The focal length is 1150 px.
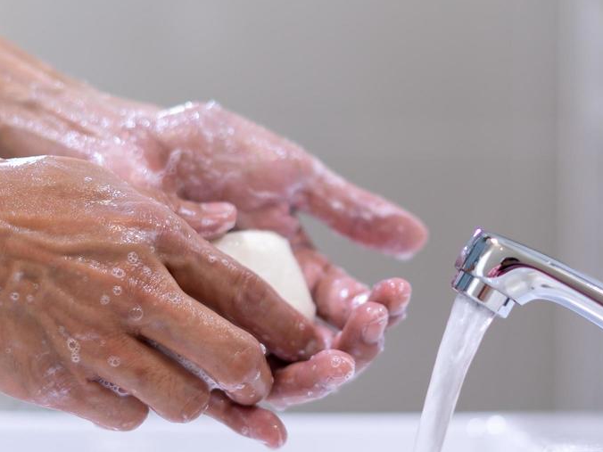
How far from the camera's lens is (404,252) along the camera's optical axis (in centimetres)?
80

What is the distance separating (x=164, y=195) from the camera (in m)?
0.74

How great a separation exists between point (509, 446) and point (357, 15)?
109 cm

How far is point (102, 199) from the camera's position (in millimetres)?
625

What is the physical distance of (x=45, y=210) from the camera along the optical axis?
0.60 m

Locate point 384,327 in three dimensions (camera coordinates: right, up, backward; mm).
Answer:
(51, -62, -696)

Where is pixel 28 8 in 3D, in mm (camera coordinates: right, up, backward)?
(-411, 328, -1796)

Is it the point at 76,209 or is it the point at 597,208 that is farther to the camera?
the point at 597,208

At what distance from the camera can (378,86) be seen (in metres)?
1.80

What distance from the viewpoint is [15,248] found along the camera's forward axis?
587mm

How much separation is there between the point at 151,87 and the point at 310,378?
1.19 m

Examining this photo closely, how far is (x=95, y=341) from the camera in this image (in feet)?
1.99

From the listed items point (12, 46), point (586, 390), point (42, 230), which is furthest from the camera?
point (586, 390)

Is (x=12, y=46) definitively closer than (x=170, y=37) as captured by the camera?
Yes

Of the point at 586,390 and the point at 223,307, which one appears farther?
the point at 586,390

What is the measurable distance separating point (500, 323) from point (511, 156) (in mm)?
262

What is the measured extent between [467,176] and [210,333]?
1.23 meters

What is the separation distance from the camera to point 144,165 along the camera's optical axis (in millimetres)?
787

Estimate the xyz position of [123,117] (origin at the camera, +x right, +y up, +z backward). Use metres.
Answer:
(-0.12, 0.08, -0.81)

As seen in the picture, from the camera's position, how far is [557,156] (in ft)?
5.87

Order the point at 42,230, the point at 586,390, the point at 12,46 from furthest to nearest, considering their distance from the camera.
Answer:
the point at 586,390, the point at 12,46, the point at 42,230

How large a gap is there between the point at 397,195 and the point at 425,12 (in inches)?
11.4

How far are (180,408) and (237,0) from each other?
4.11ft
